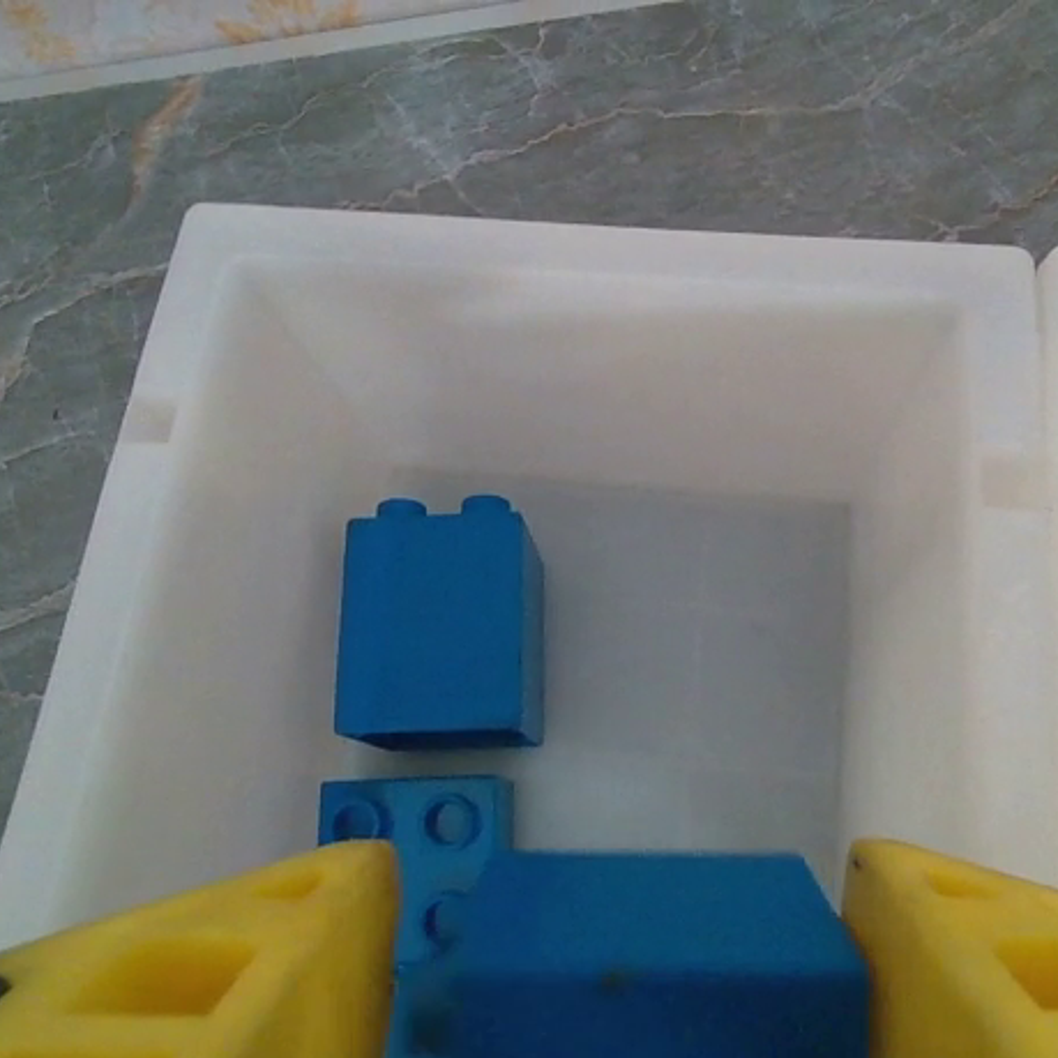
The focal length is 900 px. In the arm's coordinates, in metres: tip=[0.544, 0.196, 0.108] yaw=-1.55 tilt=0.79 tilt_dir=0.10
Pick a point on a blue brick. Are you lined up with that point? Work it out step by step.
Blue brick: pixel (658, 992)
Going straight down, the gripper lands at: (623, 884)
Offset right in the image: about 0.005 m
Offset up in the image: about -0.009 m
Image right, in the arm's axes = (cos(yaw), sin(yaw)) = (cos(-1.55), sin(-1.55)) = (0.021, -1.000)
Image up, in the arm's axes = (-sin(yaw), cos(yaw)) = (1.000, 0.021)
Move = offset right * image right + offset up * image up = 0.005 * (0.021, -1.000) + (-0.009) * (1.000, 0.021) = (-0.009, -0.005) m
Goal = tip + move = (0.544, 0.196) + (-0.009, -0.005) = (0.535, 0.191) m
Distance to move = sqrt((-0.009)^2 + (-0.005)^2) = 0.010 m
Lined up (within 0.02 m)? 0.010 < 0.02, so yes
